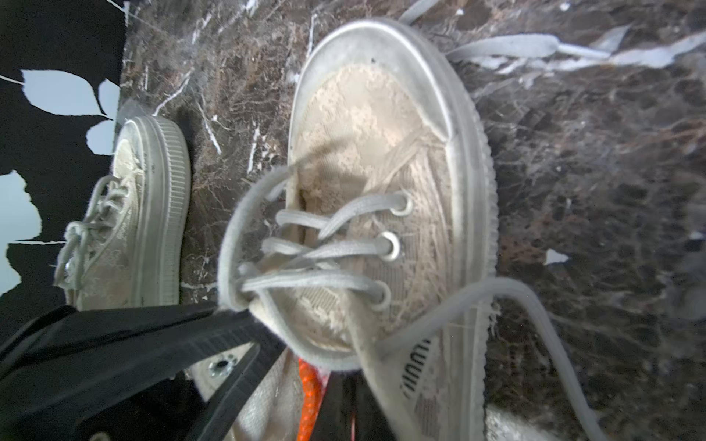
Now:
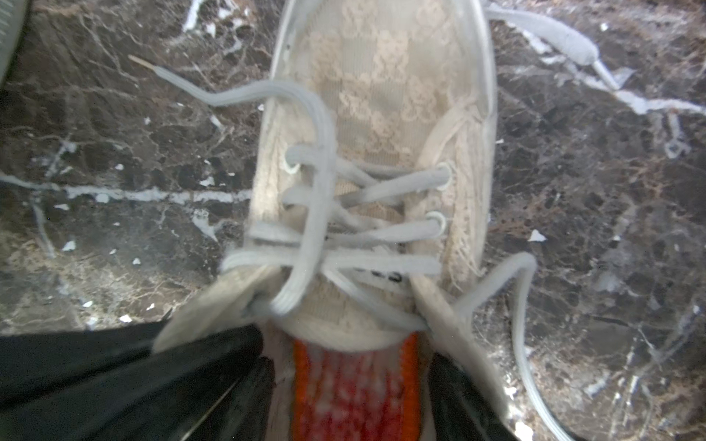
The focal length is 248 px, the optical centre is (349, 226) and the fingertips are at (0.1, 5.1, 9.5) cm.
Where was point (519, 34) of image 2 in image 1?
[467, 63]
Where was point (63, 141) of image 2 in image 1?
[204, 258]
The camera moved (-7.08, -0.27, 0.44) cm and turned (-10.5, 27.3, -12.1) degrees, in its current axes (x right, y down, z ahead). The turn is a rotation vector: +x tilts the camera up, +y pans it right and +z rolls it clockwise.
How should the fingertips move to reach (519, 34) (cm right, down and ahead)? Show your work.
In image 1: (467, 63)
Lens distortion: small
Corrected for the turn = (467, 63) rotated by (10.5, -27.3, 12.1) degrees = (383, 35)
Parallax in x = 383 - 519 = -136 px
Pixels from centre = 383 - 349 = 34 px
Depth = (focal length × move right - pixels from centre × move ahead) / parallax = (248 × (-7.08) - 34 × 0.44) / (-136) = (-1755.84 - 14.96) / (-136) = -1770.8 / (-136) = 13.0 cm
Right of the camera ≈ 8.9 cm
Down from the camera ≈ -9.4 cm
Offset = (right, down, depth) - fingertips = (8.9, -9.4, 13.0) - (0.1, 5.1, 9.5) = (8.8, -14.5, 3.5) cm
Between the fingers? no
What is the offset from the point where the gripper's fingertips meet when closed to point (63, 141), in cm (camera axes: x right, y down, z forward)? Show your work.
In image 1: (204, 258)
Lens distortion: small
Corrected for the turn = (204, 258) rotated by (10.5, -27.3, 12.1) degrees = (-44, 149)
Parallax in x = -44 - 63 = -107 px
Pixels from centre = -44 - 349 = -393 px
Depth = (focal length × move right - pixels from centre × move ahead) / parallax = (248 × (-7.08) - (-393) × 0.44) / (-107) = (-1755.84 - (-172.92)) / (-107) = -1582.92 / (-107) = 14.8 cm
Right of the camera ≈ -17.1 cm
Down from the camera ≈ -4.8 cm
Offset = (right, down, depth) - fingertips = (-17.1, -4.8, 14.8) - (0.1, 5.1, 9.5) = (-17.2, -9.9, 5.3) cm
Between the fingers? no
